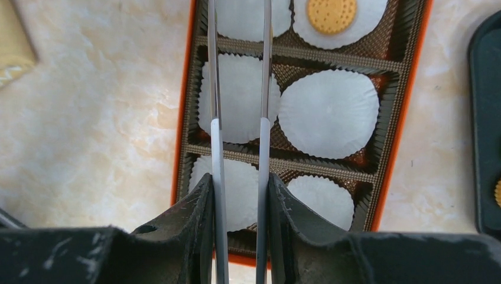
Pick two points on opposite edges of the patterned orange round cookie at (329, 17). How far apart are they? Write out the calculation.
Physical size ≈ 4.4 cm
Edge pixels: (308, 17), (354, 17)
Apparent size = 354 − 308 = 46 px
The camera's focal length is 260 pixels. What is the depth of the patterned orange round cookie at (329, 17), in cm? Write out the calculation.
Distance from the camera = focal length × physical size ÷ apparent size = 260 × 4.4 ÷ 46 = 24.9 cm
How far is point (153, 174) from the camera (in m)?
0.312
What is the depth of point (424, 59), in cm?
26.0
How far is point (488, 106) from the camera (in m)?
0.260
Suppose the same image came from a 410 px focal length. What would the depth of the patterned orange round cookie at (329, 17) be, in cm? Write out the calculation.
Distance from the camera = focal length × physical size ÷ apparent size = 410 × 4.4 ÷ 46 = 39.2 cm
